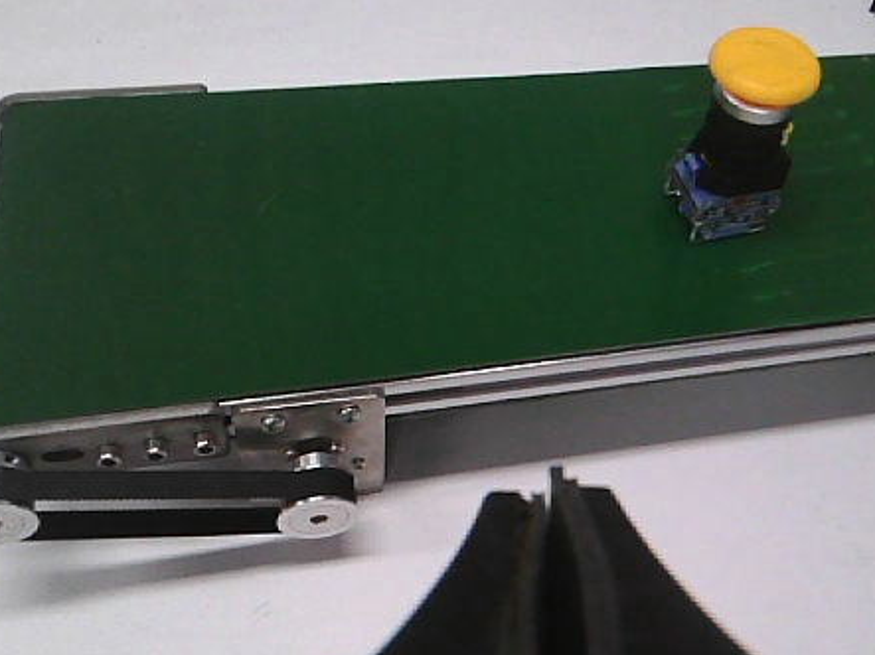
Which direction, right or left, in the image should the green conveyor belt at 192,247 be carried to place it onto the yellow button at 763,64?
Answer:
right
Which of the yellow button at 763,64 or the green conveyor belt at 192,247 could be slid left, as the camera sees it, without getting any closer to the other?
Answer:
the green conveyor belt
